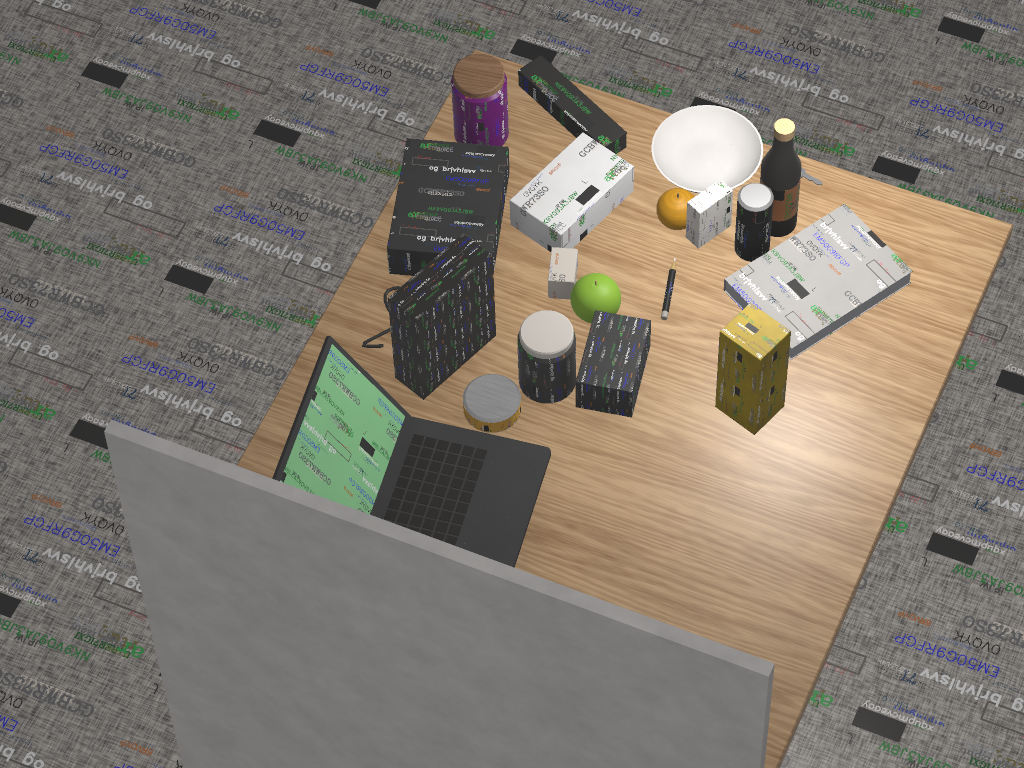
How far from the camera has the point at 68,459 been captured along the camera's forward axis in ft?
18.148

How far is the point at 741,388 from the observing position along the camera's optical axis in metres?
4.538

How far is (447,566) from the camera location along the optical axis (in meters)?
3.985

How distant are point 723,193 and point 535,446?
49.3 cm

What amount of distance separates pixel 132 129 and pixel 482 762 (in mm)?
1951

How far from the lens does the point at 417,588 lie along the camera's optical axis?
406.7 cm

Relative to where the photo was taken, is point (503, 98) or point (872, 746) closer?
point (503, 98)

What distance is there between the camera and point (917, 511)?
543.6cm

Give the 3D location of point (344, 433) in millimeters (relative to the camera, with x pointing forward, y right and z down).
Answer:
(4500, -238, 70)

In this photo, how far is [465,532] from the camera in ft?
14.796

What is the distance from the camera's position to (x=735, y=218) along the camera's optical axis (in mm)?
4825

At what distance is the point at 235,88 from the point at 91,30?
0.320m

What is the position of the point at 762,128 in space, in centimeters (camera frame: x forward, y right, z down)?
(590.8, 46.7, -47.6)

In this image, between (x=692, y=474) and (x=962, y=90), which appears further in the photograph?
(x=962, y=90)

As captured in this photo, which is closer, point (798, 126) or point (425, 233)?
point (425, 233)

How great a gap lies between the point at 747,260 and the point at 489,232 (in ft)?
1.285

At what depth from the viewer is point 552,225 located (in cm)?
474.6

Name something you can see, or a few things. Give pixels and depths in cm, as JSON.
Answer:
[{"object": "box", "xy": [442, 316], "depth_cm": 453.7}, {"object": "jar", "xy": [480, 101], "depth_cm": 479.3}]
